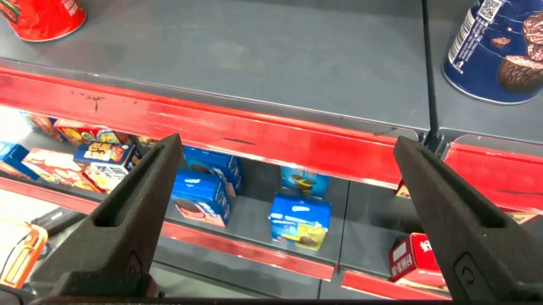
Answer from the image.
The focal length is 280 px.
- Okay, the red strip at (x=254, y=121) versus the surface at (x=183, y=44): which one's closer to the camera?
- The red strip at (x=254, y=121) is closer.
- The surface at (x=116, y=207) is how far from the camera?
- 8.2 cm.
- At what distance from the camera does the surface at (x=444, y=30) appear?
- I'd estimate 25.6 cm.
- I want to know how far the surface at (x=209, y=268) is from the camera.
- Somewhere near 83.4 cm.
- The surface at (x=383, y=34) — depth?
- I'd say 25.8 cm.
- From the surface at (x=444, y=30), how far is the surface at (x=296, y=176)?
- About 36.8 cm apart.
